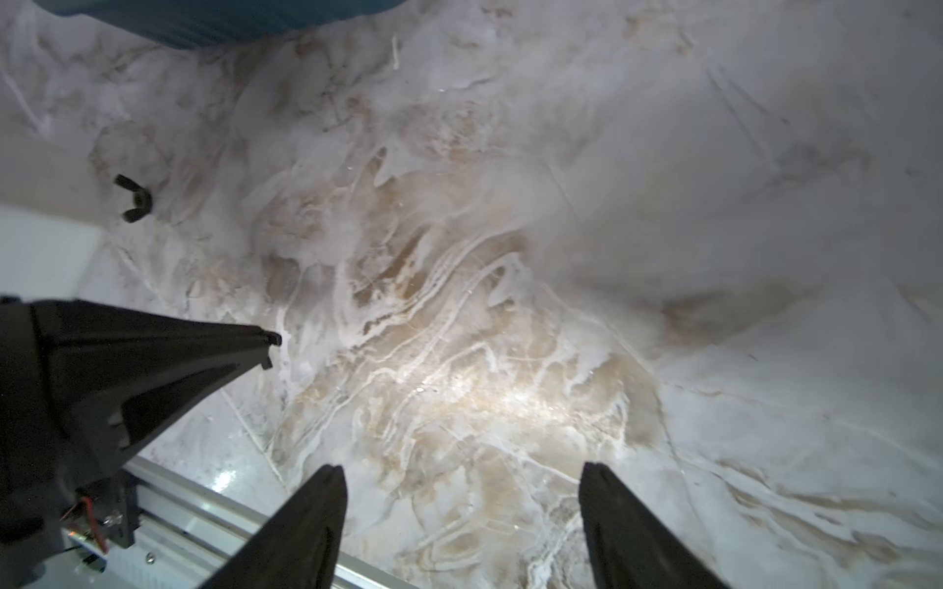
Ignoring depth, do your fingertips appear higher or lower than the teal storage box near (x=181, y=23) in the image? lower
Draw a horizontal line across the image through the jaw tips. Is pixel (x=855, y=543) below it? yes
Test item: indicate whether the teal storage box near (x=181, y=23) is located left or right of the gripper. left
